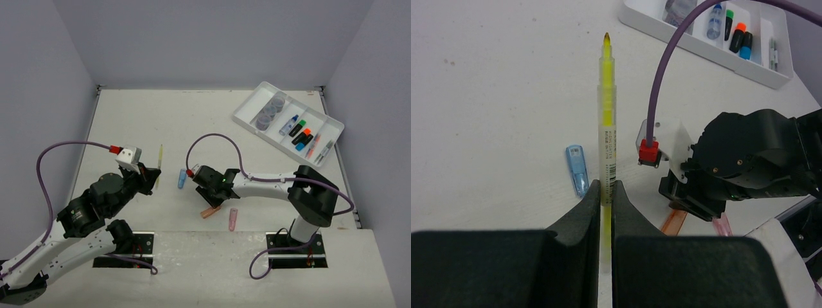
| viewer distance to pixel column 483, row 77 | 0.423 m |
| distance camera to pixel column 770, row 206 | 0.475 m |
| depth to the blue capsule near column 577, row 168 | 0.391 m |
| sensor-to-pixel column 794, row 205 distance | 0.488 m |
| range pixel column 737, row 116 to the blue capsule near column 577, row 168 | 0.253 m |
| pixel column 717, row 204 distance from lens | 0.319 m |
